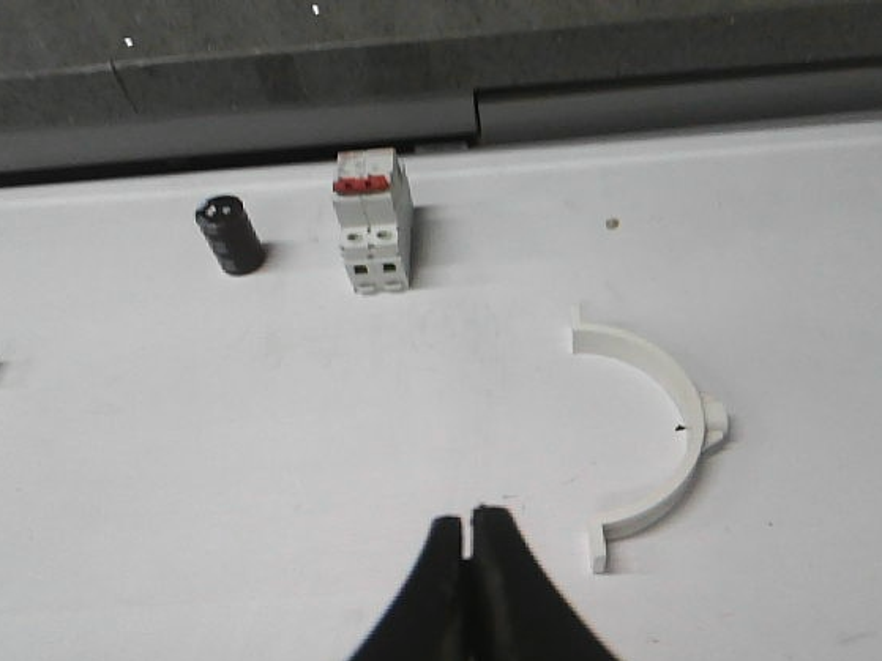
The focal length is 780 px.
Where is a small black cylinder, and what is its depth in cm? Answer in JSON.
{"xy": [223, 220], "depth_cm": 47.4}
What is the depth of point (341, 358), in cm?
45.7
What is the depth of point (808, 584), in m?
0.348
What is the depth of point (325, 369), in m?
0.453
